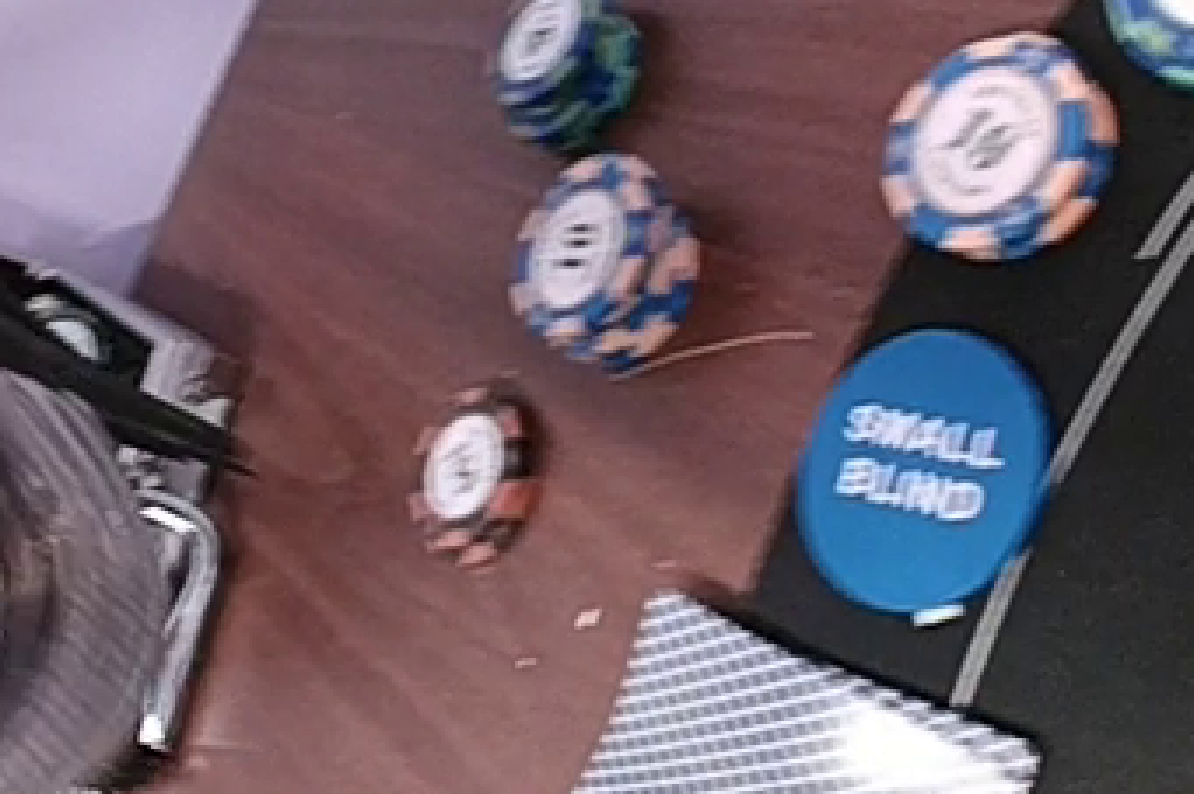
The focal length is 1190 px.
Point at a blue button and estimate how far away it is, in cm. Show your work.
Position in the image: (933, 442)
Edges: (868, 606), (982, 339)
Size in the image = sqrt((982 - 868)**2 + (606 - 339)**2) = 290 px
Actual size ~ 4.9 cm
Depth = focal length * actual size / size in the image = 1190 * 4.9 / 290 = 20.1 cm
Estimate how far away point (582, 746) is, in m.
0.238
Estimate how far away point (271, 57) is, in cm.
49.8
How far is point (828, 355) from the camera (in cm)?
22.4
